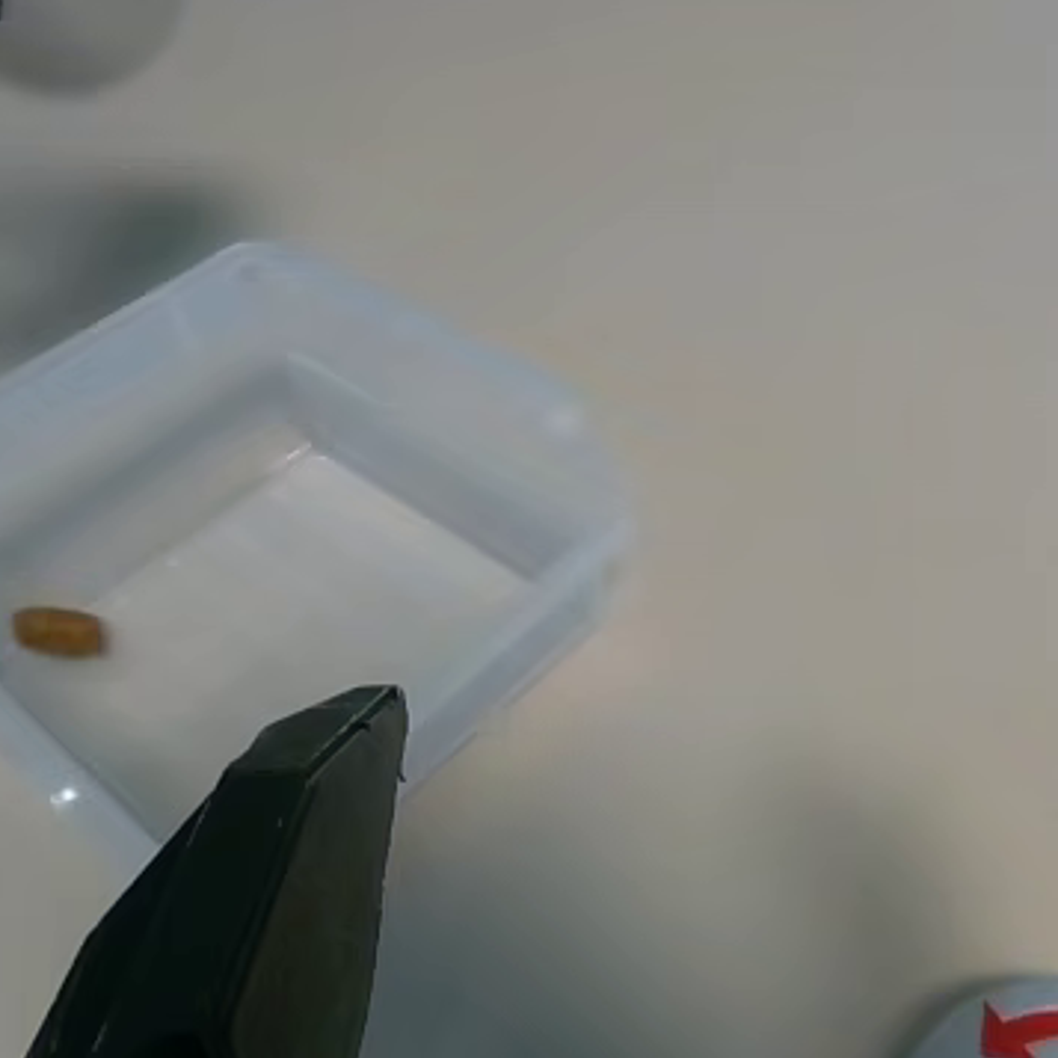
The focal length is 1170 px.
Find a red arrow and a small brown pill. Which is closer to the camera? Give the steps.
Red arrow: at (1012, 1038), depth ≈ 16.1 cm
Small brown pill: at (45, 629), depth ≈ 22.3 cm
Compare the depths: 16.1 < 22.3
Closer to the camera: red arrow
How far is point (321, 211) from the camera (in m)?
0.341
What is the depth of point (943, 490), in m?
0.236
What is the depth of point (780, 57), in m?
0.371
